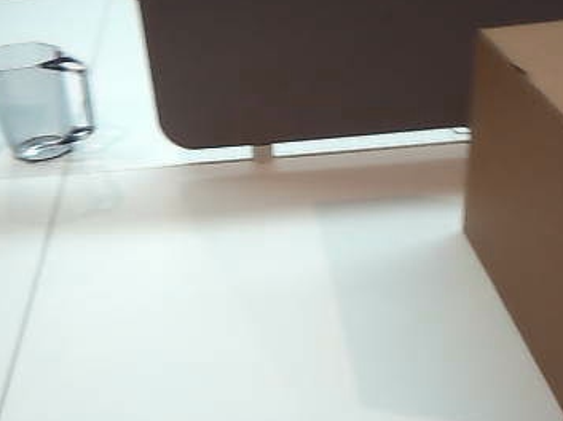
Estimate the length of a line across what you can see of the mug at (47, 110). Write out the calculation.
True size: about 12.2 cm
Edges: (22, 43), (64, 155)
Size in the image = sqrt((64 - 22)^2 + (155 - 43)^2) = 120 px
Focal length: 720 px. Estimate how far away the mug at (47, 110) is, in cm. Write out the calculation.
Distance = focal length * true size / size in the image = 720 * 12.2 / 120 = 73.2 cm
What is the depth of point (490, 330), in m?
0.53
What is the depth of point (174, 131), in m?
0.71
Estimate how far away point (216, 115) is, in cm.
70.7
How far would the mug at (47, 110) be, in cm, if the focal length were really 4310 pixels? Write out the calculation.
Distance = focal length * true size / size in the image = 4310 * 12.2 / 120 = 438.2 cm
